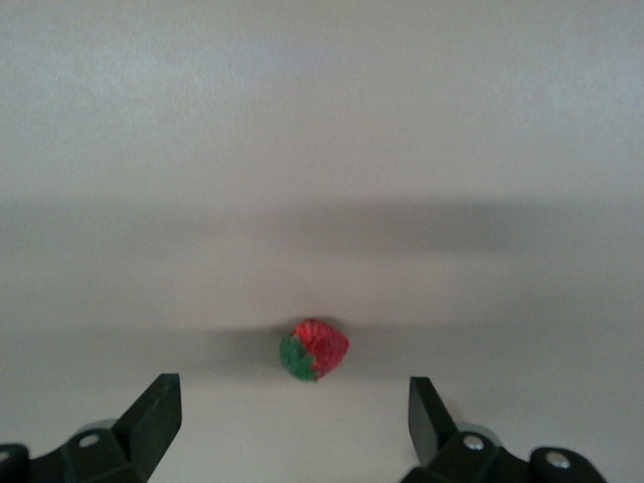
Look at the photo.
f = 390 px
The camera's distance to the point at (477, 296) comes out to 22.3 centimeters.
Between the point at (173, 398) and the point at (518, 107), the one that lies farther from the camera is the point at (518, 107).
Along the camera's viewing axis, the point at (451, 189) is 20.7 centimeters out.
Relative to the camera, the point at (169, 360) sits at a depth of 22.6 centimeters.
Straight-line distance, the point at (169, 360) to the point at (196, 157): 11.8 centimeters.
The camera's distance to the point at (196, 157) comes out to 19.9 centimeters.
